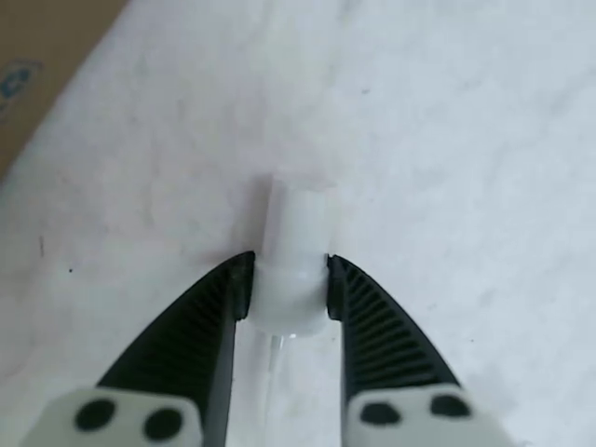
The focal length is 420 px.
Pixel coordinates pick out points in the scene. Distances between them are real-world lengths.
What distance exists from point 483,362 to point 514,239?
4.7 centimetres

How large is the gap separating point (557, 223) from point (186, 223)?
0.406 feet

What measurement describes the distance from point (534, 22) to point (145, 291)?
150 mm

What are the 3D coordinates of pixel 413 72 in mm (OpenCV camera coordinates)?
(33, -46, 128)

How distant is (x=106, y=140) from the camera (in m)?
0.13

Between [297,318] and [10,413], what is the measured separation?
0.11m

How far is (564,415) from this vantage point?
161 mm

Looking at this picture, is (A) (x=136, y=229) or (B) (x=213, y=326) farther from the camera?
(A) (x=136, y=229)

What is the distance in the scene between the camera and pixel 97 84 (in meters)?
0.13

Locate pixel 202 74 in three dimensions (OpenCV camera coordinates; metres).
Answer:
(-0.031, -0.045, 0.127)

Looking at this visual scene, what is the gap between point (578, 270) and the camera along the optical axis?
14.6 cm

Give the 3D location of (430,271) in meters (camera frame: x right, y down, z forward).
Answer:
(0.043, 0.016, 0.143)

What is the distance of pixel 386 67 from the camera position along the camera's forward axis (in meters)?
0.13

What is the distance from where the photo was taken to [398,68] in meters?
0.13

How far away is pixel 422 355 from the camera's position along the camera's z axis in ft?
0.30

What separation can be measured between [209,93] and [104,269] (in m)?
0.07

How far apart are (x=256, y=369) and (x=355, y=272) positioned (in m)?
0.06

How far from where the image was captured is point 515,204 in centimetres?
13.9

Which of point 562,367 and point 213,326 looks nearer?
point 213,326

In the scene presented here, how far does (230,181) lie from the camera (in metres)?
0.14
